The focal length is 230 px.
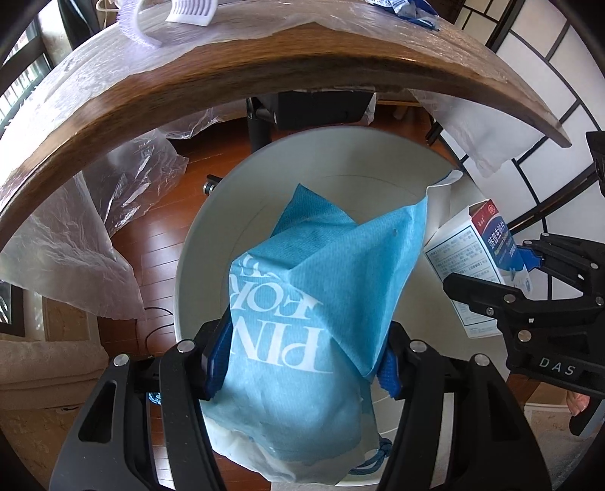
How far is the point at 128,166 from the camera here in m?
0.42

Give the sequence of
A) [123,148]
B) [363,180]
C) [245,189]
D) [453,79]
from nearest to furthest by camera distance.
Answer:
1. [453,79]
2. [245,189]
3. [363,180]
4. [123,148]

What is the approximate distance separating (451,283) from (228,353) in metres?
0.13

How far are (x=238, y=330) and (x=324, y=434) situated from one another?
52 mm

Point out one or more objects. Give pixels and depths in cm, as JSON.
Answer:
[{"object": "blue bag", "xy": [303, 301], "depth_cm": 8.1}, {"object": "table", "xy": [188, 79], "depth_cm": 4.4}]

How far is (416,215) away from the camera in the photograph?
8.6 centimetres

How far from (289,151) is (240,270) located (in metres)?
0.10

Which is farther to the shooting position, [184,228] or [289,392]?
[184,228]

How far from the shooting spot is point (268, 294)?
8.7 cm

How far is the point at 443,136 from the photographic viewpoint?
1.06m

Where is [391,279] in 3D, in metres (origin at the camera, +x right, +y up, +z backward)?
(0.035, -0.013, -0.085)

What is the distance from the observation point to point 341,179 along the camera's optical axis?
0.18 meters

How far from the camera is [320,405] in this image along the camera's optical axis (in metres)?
0.07

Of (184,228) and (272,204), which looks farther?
(184,228)

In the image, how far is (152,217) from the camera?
89.2cm

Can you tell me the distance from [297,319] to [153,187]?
1.873 feet

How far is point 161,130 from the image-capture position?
17.80 inches

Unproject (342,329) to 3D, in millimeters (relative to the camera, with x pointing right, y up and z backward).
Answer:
(14, -29, -76)
